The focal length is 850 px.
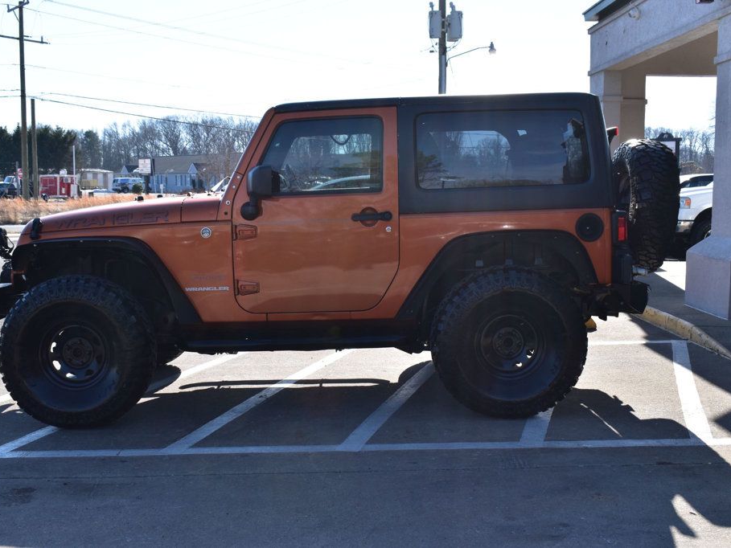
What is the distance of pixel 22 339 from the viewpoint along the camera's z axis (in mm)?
5731

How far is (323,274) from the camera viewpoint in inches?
229

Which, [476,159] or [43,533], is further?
[476,159]

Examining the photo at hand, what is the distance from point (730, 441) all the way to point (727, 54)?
541cm

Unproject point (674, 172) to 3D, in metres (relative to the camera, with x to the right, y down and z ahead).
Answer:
(2.23, -0.73, 6.18)

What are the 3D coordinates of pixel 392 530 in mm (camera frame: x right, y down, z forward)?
(124, 1206, 3998)

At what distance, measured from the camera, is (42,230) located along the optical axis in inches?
232

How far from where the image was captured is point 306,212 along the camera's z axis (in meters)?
5.77

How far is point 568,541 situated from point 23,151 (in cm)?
4642

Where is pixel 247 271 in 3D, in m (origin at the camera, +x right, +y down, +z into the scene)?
(-0.81, -0.01, 5.82)

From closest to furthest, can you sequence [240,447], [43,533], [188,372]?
1. [43,533]
2. [240,447]
3. [188,372]

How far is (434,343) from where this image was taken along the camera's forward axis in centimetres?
572

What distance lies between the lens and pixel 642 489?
4.51 m

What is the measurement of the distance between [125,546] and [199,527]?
362 mm

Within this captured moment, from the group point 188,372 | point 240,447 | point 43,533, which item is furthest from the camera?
point 188,372

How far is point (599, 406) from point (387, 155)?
2.37 metres

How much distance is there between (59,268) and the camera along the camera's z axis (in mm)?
6194

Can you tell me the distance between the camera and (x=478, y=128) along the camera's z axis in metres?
5.90

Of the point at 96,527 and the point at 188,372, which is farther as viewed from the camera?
the point at 188,372

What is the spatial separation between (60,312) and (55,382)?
1.61 ft

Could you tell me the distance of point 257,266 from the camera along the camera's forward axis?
5810 mm

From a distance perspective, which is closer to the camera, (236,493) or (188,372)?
(236,493)

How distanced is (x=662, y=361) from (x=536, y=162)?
2765 millimetres
